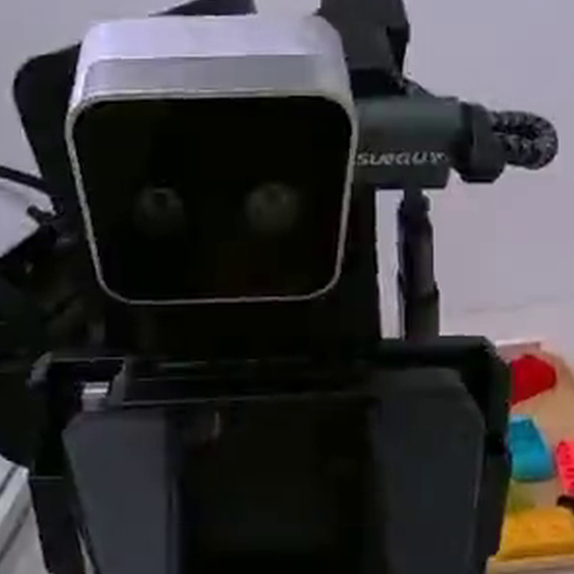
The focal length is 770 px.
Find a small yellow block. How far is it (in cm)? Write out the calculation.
Location: (543, 532)
Opposite edges: (542, 507), (546, 554)
Size in pixels = √((546 − 542)² + (554 − 507)²) = 47 px
Real size ≈ 3.2 cm
Depth = focal length × real size ÷ size in pixels = 770 × 3.2 ÷ 47 = 52.4 cm
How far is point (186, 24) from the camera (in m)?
0.120
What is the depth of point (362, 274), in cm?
15.9
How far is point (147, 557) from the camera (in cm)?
12.0
